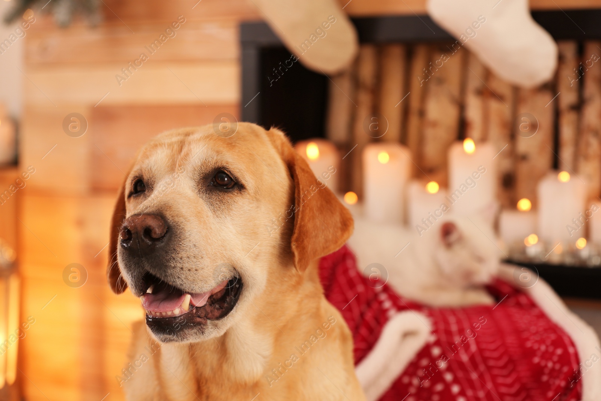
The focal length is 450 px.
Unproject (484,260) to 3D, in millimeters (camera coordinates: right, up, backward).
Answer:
(789, -256, -1930)

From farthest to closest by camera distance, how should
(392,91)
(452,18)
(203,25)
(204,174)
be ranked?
(392,91)
(203,25)
(452,18)
(204,174)

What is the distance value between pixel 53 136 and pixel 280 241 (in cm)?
177

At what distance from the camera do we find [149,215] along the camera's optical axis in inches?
32.5

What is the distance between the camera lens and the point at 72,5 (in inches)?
79.0

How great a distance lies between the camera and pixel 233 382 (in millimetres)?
938

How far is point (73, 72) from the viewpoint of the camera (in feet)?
7.32

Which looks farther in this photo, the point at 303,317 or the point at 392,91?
the point at 392,91

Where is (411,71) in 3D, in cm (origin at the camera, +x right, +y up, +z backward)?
(63, 72, -253)

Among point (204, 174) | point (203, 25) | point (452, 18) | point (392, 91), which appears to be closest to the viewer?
point (204, 174)

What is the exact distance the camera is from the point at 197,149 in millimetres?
966

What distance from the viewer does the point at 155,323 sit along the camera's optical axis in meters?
0.84

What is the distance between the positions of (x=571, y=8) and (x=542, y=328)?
1.25 meters

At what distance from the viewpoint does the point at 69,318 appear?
2.23 meters

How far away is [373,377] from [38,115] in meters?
2.04

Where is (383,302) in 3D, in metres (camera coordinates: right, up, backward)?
(0.31, -0.38, -1.68)

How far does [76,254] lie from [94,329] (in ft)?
1.23

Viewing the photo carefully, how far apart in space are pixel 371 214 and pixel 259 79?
0.90 metres

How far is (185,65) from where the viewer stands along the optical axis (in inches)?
81.3

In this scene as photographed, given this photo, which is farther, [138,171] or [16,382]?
[16,382]

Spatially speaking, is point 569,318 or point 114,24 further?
point 114,24

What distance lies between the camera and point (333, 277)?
1.76 m

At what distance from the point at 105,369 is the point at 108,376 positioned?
0.12 ft
